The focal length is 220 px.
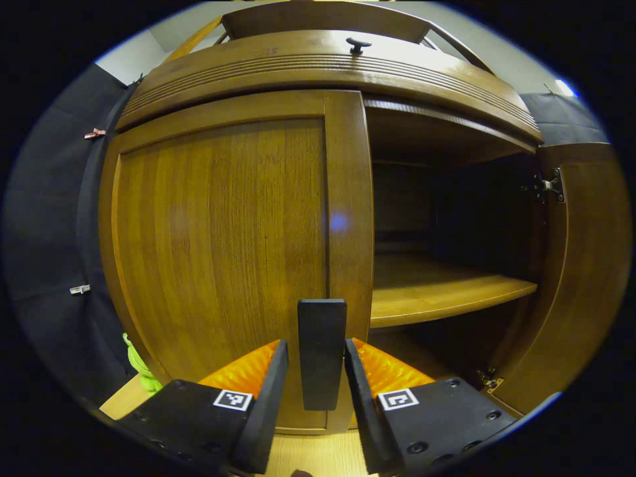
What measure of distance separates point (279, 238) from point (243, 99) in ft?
0.466

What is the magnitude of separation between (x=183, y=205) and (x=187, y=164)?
0.040 metres

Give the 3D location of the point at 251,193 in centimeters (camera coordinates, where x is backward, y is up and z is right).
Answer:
(-15.0, 3.9, -5.0)

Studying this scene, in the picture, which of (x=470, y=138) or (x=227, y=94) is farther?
(x=470, y=138)

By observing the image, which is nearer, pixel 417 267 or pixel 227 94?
pixel 227 94

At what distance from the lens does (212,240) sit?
154 mm

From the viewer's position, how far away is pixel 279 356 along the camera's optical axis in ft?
0.357

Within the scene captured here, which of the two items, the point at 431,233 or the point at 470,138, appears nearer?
the point at 470,138

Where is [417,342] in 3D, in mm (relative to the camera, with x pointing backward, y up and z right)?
(-472, -322, 274)

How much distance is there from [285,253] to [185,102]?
19.6cm

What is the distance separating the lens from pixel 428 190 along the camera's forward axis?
499mm

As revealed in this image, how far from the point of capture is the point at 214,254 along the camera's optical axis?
0.155m

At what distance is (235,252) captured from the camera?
155mm

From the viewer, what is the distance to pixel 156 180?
0.144 m

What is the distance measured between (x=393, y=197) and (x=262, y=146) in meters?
0.434

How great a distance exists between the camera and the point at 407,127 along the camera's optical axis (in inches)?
8.01

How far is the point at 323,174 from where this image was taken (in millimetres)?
149

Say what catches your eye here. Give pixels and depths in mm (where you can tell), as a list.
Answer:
- green toy [140,368]
- shoe cabinet [322,66]
- dark vertical handle [321,351]: 130 mm
- bare inner shelf [442,291]: 205 mm
